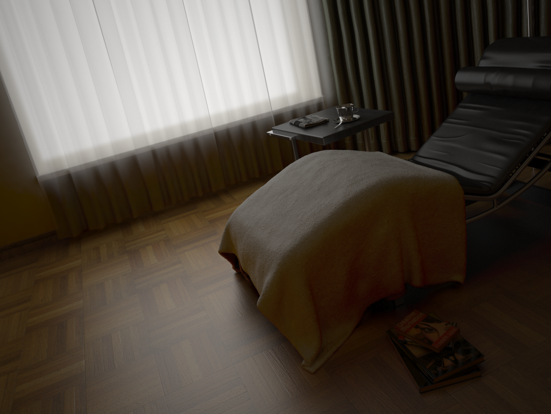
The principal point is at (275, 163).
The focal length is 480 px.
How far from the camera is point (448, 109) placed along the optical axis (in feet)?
11.1

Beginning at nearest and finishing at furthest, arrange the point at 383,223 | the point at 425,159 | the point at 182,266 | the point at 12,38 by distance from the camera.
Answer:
the point at 383,223 < the point at 425,159 < the point at 182,266 < the point at 12,38

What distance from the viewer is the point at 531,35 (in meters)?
2.55

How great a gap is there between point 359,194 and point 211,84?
6.04ft

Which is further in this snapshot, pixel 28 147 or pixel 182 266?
pixel 28 147

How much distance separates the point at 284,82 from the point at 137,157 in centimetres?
117

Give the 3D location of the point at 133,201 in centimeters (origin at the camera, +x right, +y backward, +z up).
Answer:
(-96, -321, -25)

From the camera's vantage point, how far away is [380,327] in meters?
1.75

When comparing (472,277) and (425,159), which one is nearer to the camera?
(472,277)

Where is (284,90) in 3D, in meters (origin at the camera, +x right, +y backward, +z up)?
(0.07, -3.45, 0.54)

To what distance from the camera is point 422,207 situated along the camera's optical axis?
1.79m

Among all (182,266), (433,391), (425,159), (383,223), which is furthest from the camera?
(182,266)

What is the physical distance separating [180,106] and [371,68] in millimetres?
1387

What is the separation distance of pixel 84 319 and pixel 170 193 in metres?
1.22

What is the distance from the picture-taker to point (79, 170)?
3.05 metres

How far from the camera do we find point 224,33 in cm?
321

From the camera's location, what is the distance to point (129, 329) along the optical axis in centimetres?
206

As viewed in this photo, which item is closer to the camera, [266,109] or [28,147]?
[28,147]

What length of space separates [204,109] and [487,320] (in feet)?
7.28

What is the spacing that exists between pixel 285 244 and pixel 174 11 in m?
1.99

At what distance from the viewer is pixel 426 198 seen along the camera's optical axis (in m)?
1.79

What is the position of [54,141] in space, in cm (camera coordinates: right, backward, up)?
(-139, -299, 14)

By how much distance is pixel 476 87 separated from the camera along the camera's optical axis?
234cm
